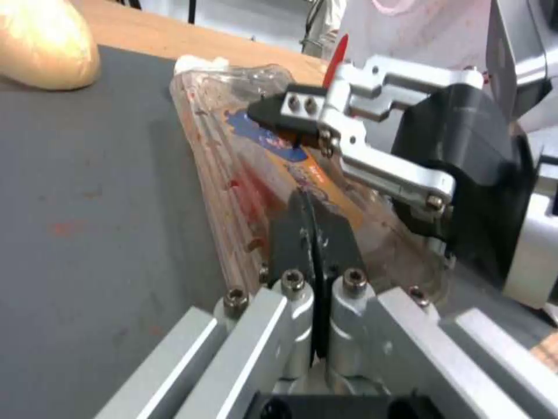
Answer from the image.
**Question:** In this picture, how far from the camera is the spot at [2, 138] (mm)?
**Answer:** 154 mm.

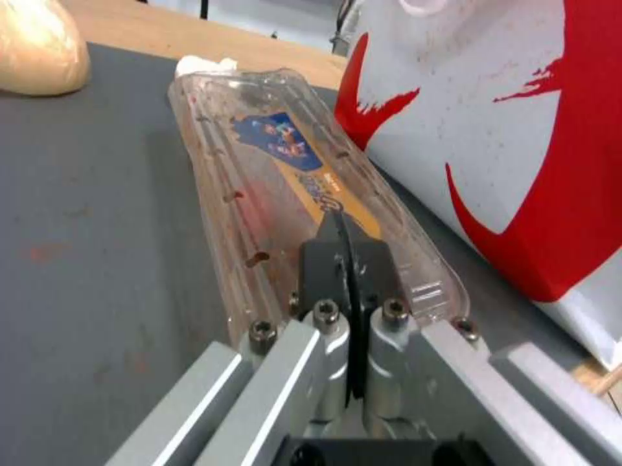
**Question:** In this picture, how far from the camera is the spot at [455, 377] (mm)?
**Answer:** 71 mm.

